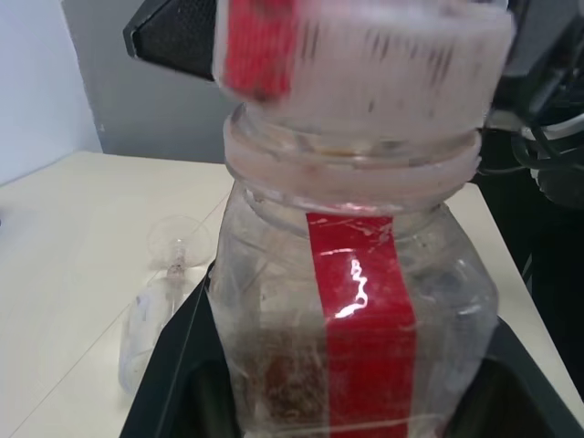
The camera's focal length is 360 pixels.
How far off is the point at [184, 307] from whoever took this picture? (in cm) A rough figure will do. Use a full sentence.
The estimated depth of the point at [184, 307] from the camera is 7 cm.
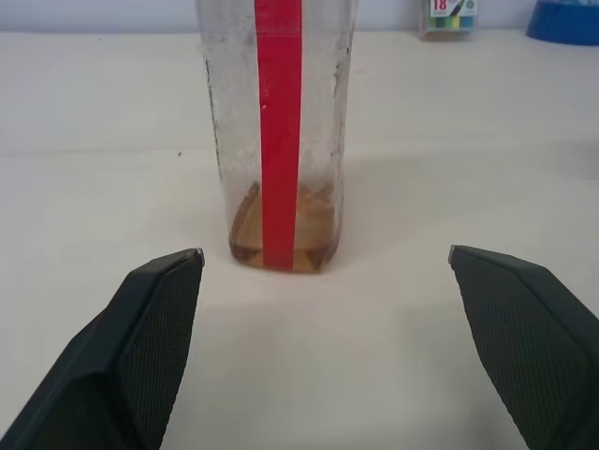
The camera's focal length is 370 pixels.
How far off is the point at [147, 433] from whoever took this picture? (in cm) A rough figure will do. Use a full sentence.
The estimated depth of the point at [147, 433] from the camera is 7 cm.
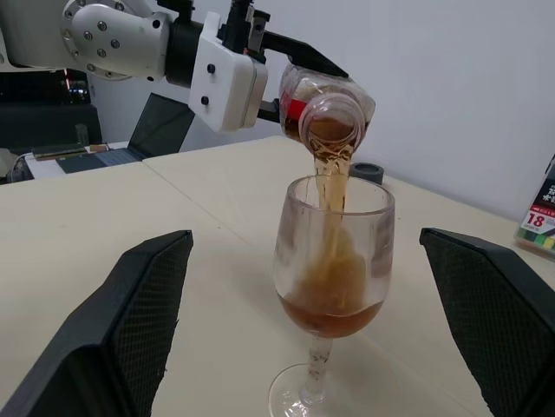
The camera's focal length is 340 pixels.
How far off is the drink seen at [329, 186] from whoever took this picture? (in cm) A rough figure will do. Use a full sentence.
The estimated depth of the drink seen at [329, 186] from the camera is 20 cm.
